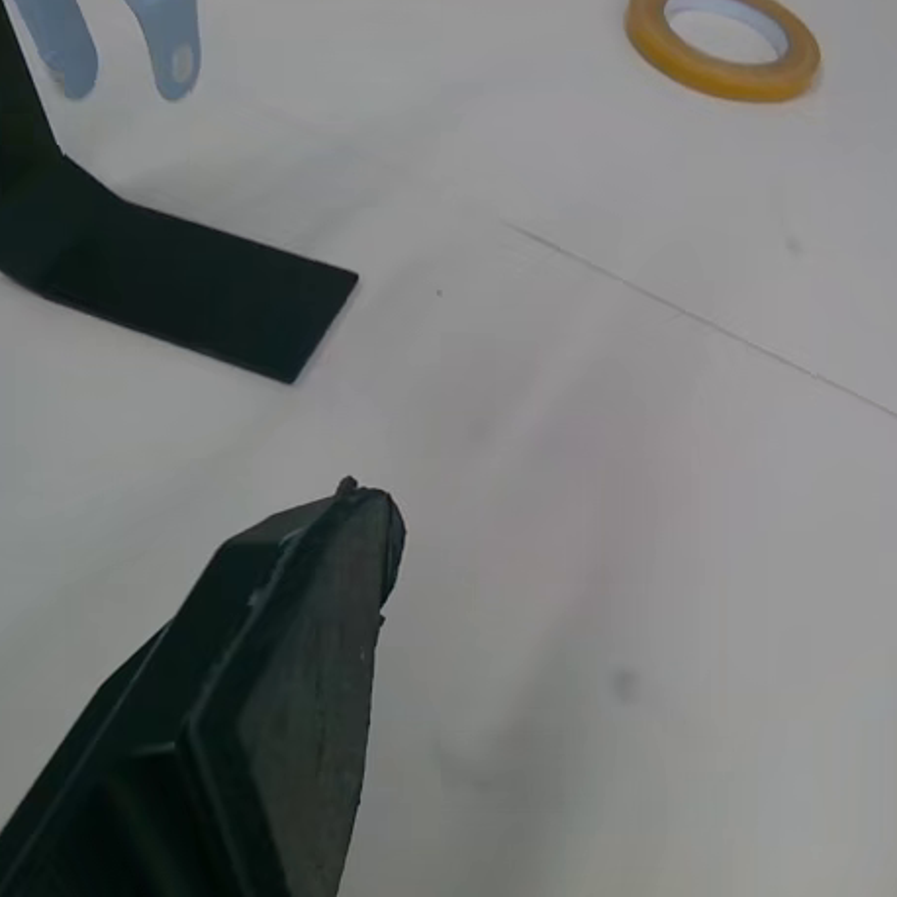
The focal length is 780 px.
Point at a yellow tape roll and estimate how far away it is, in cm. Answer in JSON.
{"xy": [782, 79], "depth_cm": 42.4}
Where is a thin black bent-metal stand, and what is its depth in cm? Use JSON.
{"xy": [228, 298], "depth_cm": 27.1}
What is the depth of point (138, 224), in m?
0.283
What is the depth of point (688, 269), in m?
0.329
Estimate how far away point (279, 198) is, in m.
0.308
